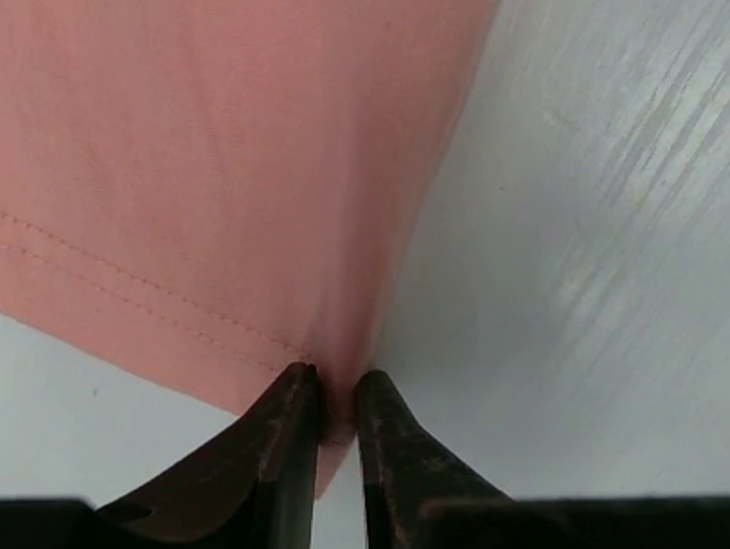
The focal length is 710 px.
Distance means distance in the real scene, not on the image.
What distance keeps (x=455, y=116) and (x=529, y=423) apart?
0.068 meters

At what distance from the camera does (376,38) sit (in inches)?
4.75

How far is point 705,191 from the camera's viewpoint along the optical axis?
0.124 meters

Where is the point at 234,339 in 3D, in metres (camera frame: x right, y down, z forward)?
(-0.028, 0.014, 0.152)

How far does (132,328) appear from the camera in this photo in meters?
0.156

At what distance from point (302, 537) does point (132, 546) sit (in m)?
0.085

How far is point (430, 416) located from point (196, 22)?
9.3 centimetres

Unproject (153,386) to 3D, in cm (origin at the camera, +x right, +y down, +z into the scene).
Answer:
(-4.9, 2.6, 16.4)

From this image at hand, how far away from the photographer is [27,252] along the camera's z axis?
0.500 feet

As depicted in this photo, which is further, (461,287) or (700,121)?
(461,287)

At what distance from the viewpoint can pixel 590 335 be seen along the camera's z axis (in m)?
0.140

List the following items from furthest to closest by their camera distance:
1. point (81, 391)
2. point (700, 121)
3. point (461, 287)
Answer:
1. point (81, 391)
2. point (461, 287)
3. point (700, 121)

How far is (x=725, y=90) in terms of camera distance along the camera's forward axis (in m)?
0.116

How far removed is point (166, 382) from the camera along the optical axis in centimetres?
16.2

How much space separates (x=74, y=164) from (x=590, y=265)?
0.339 ft

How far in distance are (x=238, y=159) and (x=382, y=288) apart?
1.49 inches

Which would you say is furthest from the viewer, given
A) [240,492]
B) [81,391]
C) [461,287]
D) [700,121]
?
[81,391]

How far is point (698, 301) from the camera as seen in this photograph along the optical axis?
13.3cm

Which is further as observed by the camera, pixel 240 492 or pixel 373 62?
pixel 373 62

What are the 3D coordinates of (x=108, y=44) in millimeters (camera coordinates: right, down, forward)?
(-47, -42, 129)

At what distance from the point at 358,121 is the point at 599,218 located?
0.047 metres

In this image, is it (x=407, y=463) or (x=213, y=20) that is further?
(x=213, y=20)

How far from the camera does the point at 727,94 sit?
117 mm
